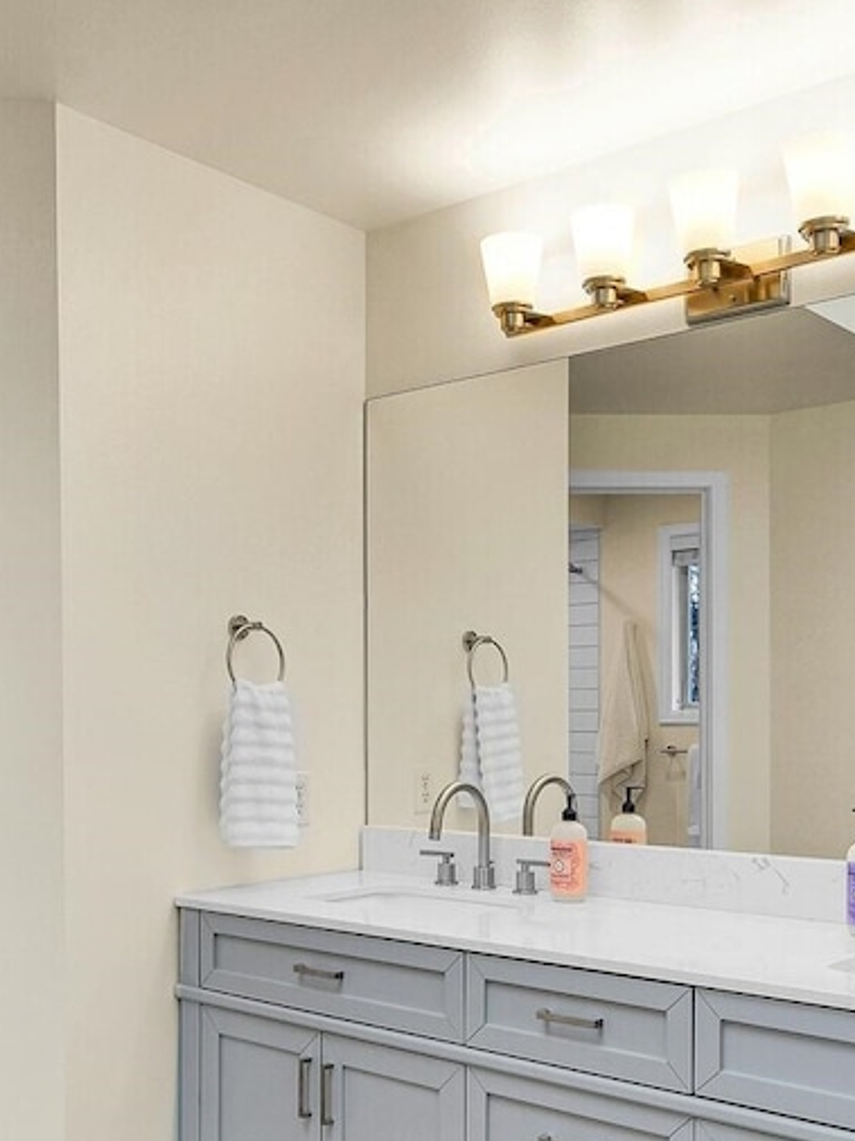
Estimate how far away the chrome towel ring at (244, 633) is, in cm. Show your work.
Edge pixels: (235, 614), (235, 682)
Actual size ≈ 13.9 cm
Apparent size = 682 − 614 = 68 px
Focal length ≈ 1380 px
Depth = focal length × actual size ÷ apparent size = 1380 × 13.9 ÷ 68 = 282.1 cm
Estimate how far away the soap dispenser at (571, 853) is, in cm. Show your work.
Edge pixels: (568, 792), (568, 900)
Actual size ≈ 21.4 cm
Apparent size = 900 − 792 = 108 px
Depth = focal length × actual size ÷ apparent size = 1380 × 21.4 ÷ 108 = 273.4 cm
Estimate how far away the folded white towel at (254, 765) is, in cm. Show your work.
Edge pixels: (260, 685), (260, 851)
Actual size ≈ 33.2 cm
Apparent size = 851 − 685 = 166 px
Depth = focal length × actual size ÷ apparent size = 1380 × 33.2 ÷ 166 = 276.0 cm
